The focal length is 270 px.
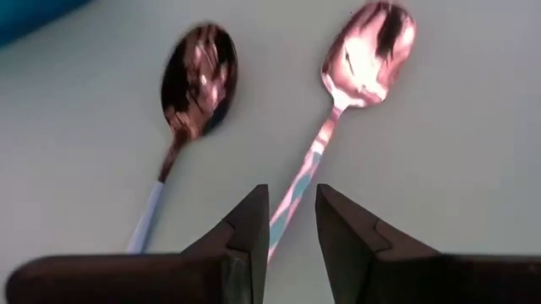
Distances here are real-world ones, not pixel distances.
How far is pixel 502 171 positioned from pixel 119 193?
202 mm

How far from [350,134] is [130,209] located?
4.76 inches

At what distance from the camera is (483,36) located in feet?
0.469

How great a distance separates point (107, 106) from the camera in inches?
5.58

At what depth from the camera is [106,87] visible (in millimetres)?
142

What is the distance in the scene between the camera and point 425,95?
0.469 ft

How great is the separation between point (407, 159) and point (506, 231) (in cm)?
6.6

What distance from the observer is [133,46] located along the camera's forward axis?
14.1 cm

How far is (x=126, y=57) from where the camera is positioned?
0.464 ft

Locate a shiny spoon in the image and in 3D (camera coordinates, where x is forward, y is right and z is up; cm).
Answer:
(363, 51), at (13.1, 4.5, 4.9)

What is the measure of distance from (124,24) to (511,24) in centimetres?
20.2

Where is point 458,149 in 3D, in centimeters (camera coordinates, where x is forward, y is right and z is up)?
(14.4, 10.0, 0.1)

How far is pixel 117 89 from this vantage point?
14.2cm

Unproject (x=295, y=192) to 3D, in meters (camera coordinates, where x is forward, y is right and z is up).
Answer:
(0.142, 0.013, -0.021)

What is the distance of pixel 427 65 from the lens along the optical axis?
0.469 ft
